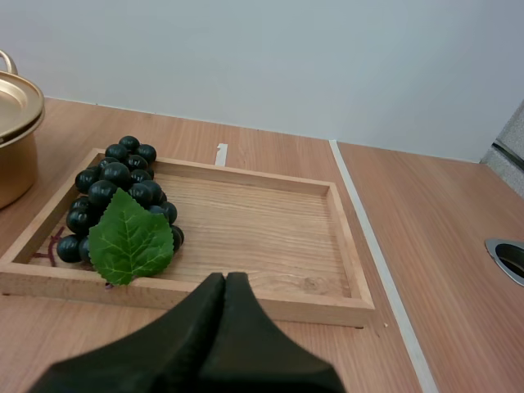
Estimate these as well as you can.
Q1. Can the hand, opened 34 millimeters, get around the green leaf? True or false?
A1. False

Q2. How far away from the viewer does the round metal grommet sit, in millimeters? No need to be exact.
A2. I'd estimate 345 millimeters.

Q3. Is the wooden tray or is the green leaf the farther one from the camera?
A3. The farther one is the wooden tray.

